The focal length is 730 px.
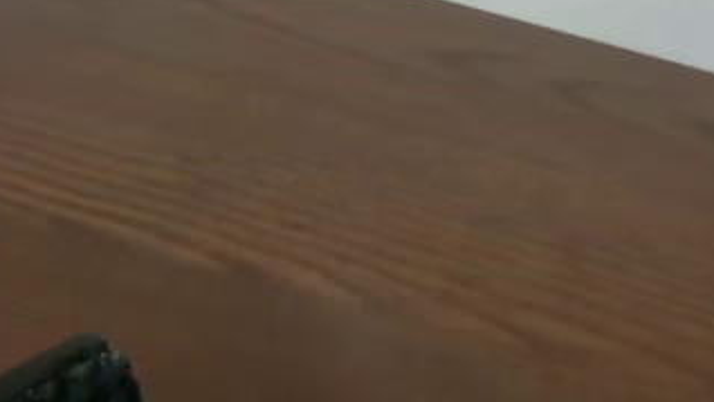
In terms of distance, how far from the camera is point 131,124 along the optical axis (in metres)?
0.399

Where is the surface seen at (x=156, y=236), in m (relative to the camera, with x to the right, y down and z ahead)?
(-0.086, 0.015, 0.340)

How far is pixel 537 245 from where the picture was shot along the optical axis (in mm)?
375

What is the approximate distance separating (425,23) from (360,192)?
0.219m

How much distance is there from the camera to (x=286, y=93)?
447 millimetres

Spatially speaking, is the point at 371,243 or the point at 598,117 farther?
the point at 598,117

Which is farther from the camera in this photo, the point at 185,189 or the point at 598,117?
the point at 598,117

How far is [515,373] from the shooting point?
0.310m

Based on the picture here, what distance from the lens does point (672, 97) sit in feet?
1.756

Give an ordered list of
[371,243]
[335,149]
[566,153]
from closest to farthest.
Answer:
[371,243], [335,149], [566,153]

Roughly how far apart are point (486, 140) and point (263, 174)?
0.141m

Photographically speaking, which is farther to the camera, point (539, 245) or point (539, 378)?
point (539, 245)

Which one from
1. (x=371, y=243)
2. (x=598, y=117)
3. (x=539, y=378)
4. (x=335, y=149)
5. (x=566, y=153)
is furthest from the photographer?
(x=598, y=117)

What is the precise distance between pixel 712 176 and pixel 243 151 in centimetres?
30.0

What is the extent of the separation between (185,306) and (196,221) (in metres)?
0.051

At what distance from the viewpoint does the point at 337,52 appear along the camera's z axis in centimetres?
49.5

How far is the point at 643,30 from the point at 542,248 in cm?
29.5

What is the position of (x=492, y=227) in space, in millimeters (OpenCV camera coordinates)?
(72, 14, 381)

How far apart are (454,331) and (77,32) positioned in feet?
0.963

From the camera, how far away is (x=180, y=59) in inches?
17.94

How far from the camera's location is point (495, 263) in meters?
0.359

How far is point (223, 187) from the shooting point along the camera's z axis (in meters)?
0.371

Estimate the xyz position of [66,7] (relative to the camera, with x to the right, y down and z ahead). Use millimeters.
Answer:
(-179, -121, 480)
